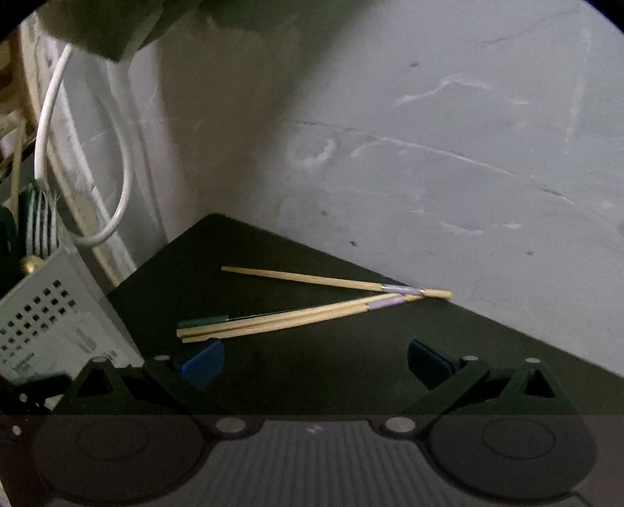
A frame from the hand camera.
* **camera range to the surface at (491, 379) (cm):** 7
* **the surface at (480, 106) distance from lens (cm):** 15
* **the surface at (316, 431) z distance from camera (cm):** 5
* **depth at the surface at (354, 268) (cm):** 31
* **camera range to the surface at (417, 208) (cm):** 23
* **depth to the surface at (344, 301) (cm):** 27
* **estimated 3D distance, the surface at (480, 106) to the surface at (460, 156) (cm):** 4
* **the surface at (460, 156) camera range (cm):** 18
